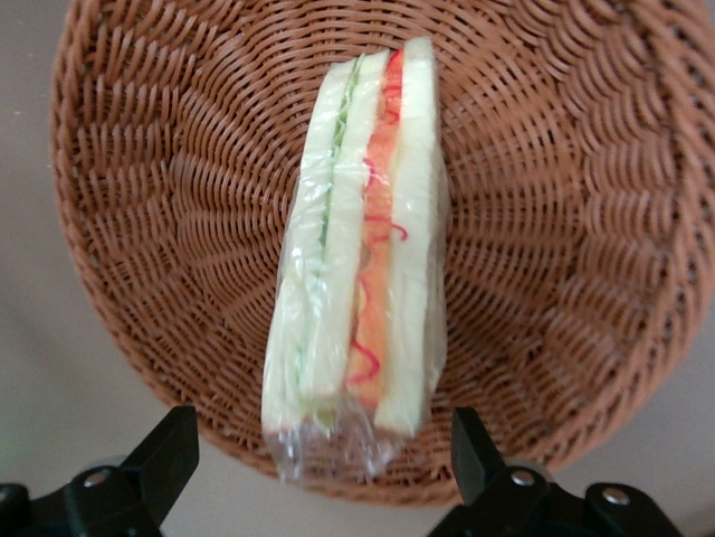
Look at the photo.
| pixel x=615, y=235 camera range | 18.2 centimeters |
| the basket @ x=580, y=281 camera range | 19.9 centimeters |
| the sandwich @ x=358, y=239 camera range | 13.9 centimeters |
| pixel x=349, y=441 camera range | 13.3 centimeters |
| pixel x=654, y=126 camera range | 15.4 centimeters |
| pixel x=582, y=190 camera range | 19.2 centimeters |
